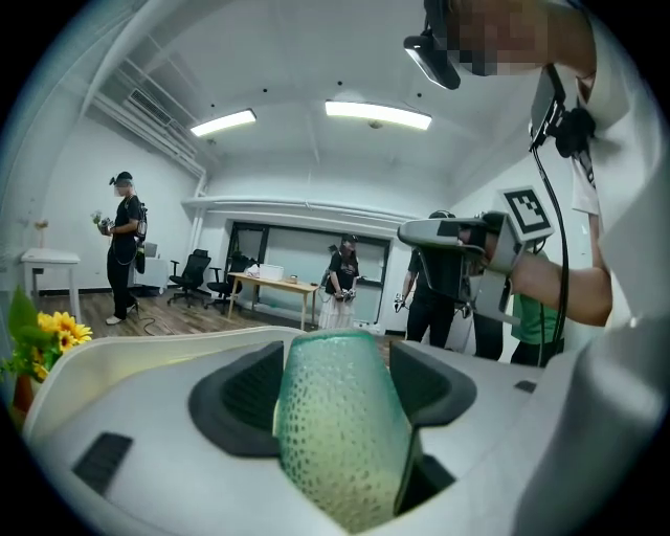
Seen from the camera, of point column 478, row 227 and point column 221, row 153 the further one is point column 221, row 153.
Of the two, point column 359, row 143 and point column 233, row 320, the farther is point column 359, row 143.
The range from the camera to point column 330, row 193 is 2.6 metres.
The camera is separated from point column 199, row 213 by 2.6 metres.
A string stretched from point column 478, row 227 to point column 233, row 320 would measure 2.6 metres.
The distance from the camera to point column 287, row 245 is 3.0 metres.
